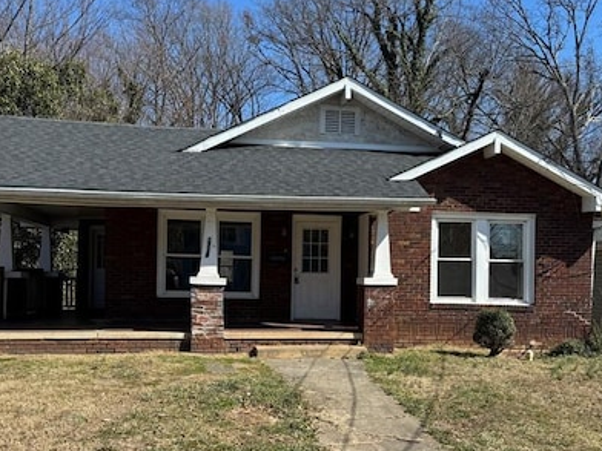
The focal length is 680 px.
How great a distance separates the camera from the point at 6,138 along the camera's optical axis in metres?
13.1

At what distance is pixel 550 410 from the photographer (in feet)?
25.4

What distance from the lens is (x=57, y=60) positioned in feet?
89.9

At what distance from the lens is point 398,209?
454 inches

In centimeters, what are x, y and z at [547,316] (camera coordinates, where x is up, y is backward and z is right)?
(-172, -1276, 464)

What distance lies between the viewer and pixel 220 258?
45.0 ft

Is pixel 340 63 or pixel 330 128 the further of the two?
pixel 340 63

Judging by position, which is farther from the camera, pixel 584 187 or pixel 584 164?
pixel 584 164

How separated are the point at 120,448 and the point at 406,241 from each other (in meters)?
7.91

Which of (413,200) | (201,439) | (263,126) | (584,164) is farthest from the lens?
(584,164)

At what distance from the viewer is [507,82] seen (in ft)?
101

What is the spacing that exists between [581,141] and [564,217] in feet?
68.1

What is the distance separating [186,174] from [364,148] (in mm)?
3924

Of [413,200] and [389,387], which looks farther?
[413,200]

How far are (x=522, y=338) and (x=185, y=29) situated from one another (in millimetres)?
23986

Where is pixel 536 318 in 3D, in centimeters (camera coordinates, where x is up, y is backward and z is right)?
(-175, -1273, 443)

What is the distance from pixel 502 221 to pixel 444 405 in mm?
5817

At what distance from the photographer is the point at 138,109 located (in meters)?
29.1

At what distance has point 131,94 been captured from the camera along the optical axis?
28.6m

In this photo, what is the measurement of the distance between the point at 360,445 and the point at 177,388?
292 centimetres

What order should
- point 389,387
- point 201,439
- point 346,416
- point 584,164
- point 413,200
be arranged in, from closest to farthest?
point 201,439 → point 346,416 → point 389,387 → point 413,200 → point 584,164

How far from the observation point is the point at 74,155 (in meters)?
12.4

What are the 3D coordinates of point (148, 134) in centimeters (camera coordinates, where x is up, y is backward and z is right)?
(188, -1434, -316)
